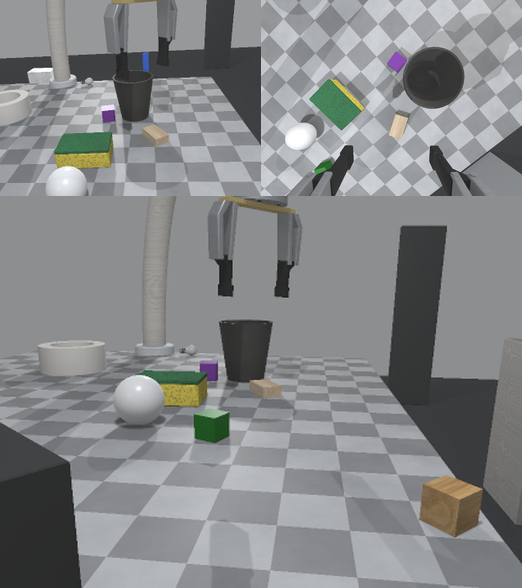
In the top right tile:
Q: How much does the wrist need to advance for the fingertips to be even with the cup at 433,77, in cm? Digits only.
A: 13.9
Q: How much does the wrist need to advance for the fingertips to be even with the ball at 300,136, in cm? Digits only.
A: 9.4
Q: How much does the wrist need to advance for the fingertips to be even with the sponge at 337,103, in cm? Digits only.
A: 11.0
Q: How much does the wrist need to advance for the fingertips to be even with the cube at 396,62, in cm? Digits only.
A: 11.8
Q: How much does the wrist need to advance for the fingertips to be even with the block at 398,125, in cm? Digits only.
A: 12.6
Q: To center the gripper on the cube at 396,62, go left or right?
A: right
